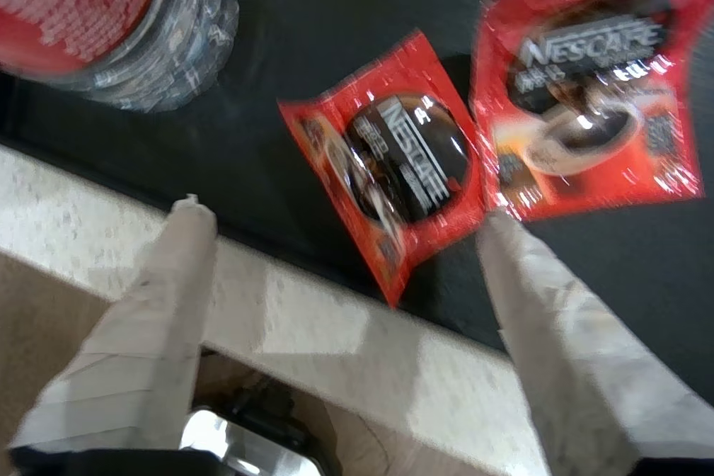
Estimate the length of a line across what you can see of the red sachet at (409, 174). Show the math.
Actual size ≈ 6.0 cm
Endpoints: (353, 75), (448, 243)
Size in pixels = √((448 − 353)² + (243 − 75)²) = 193 px
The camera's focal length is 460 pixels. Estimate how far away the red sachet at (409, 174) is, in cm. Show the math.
Distance = focal length × actual size / size in pixels = 460 × 6.0 / 193 = 14.3 cm
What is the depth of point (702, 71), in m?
0.13
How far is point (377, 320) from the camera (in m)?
0.15
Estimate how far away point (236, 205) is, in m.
0.16
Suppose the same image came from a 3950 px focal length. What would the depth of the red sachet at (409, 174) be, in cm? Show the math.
Distance = focal length × actual size / size in pixels = 3950 × 6.0 / 193 = 122.8 cm
